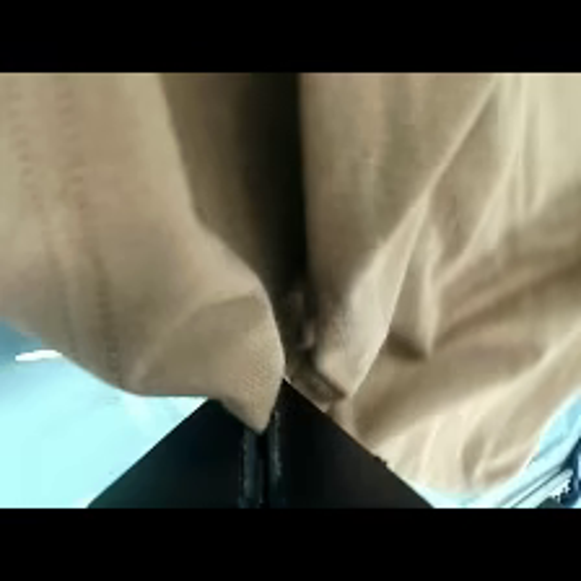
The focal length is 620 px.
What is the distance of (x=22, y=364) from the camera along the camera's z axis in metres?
0.14

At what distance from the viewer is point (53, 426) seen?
6.29 inches

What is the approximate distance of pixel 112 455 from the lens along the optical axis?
0.18 metres

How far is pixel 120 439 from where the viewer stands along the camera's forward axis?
179 millimetres

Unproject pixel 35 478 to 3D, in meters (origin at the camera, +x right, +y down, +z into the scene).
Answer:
(-0.063, 0.047, 0.165)

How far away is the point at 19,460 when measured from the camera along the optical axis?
0.522 feet

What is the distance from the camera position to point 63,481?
0.566 ft

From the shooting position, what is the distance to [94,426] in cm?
16.9

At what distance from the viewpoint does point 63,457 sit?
168 millimetres

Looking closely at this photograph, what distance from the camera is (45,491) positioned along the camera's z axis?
0.558ft
